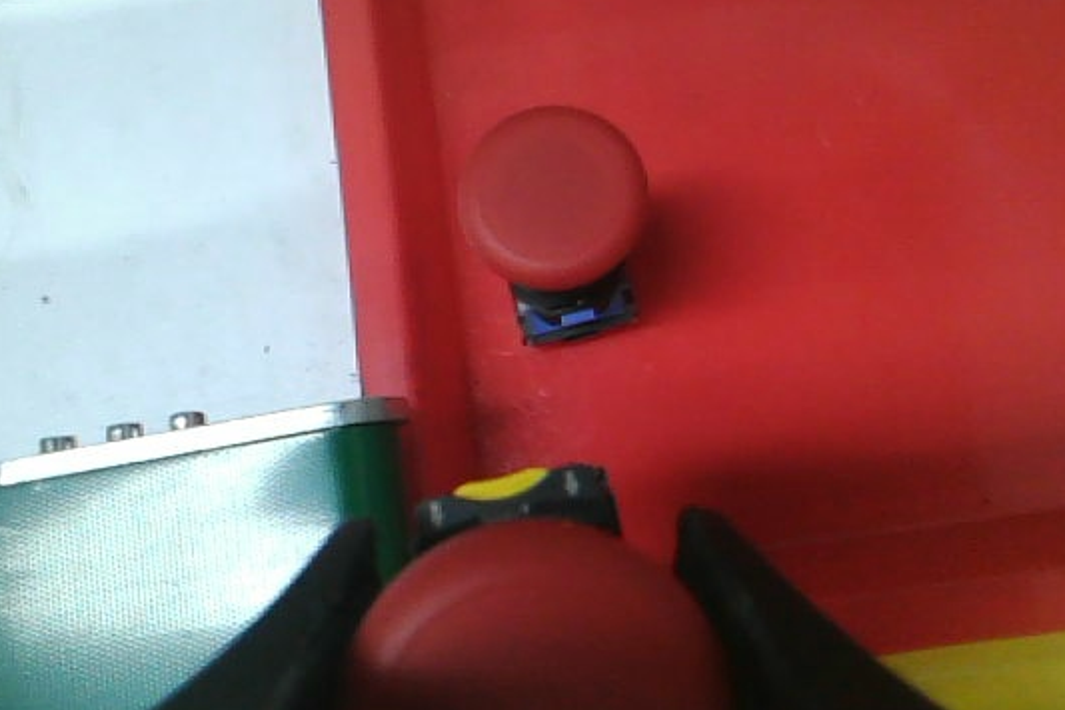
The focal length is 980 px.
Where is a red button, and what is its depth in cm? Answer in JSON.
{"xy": [554, 187], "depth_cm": 19.7}
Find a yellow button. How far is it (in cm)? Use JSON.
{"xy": [514, 485], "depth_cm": 10.9}
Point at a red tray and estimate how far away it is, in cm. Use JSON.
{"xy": [882, 77], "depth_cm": 27.8}
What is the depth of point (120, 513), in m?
0.196
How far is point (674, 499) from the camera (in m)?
0.256
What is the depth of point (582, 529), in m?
0.092
